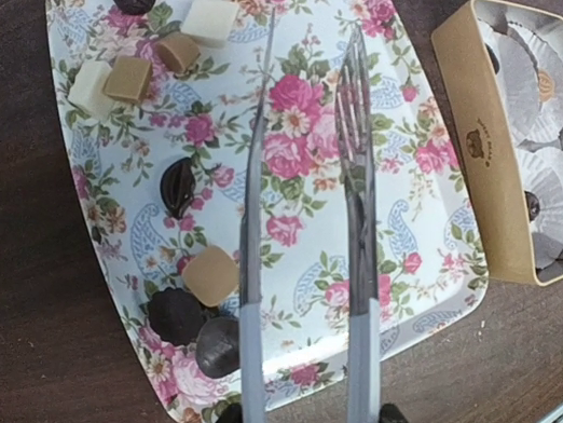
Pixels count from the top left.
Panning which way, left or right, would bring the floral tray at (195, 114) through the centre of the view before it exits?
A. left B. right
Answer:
A.
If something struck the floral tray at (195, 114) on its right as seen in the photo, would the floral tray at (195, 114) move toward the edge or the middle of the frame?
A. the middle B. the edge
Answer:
B.
